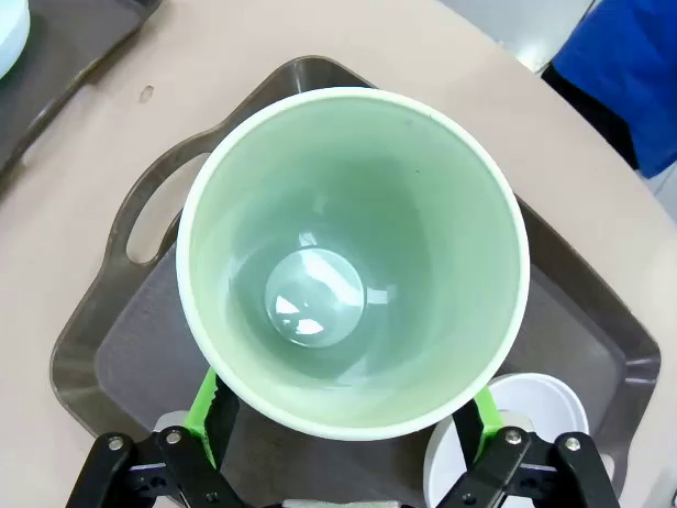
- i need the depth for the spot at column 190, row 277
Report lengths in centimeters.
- The depth is 8.6 centimeters.
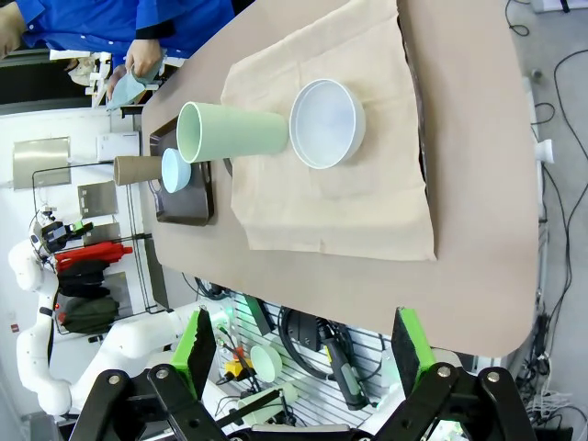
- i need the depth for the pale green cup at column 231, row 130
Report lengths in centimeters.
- The depth is 44.4 centimeters.
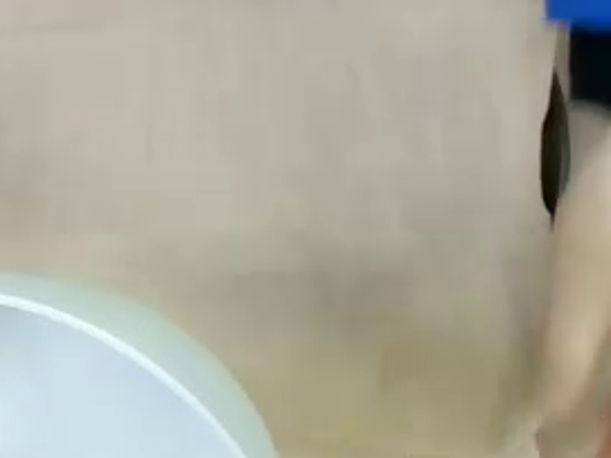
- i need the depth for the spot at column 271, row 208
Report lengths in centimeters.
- The depth is 38.4 centimeters.
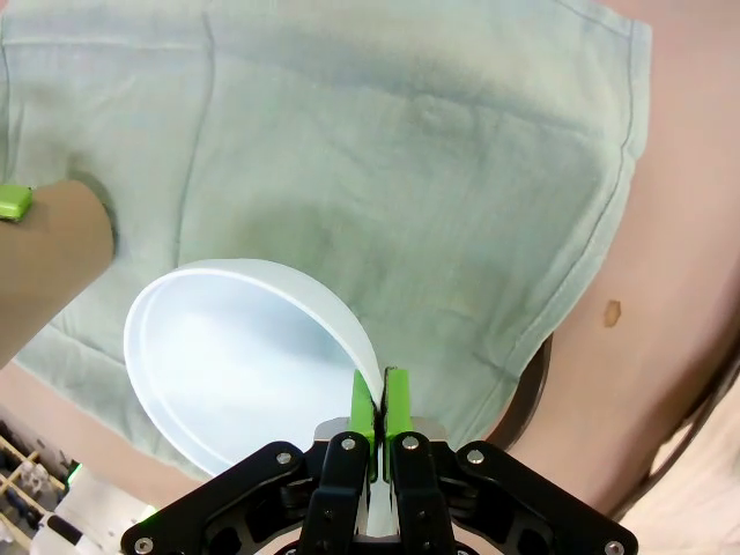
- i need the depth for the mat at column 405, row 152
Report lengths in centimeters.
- The depth is 17.6 centimeters.
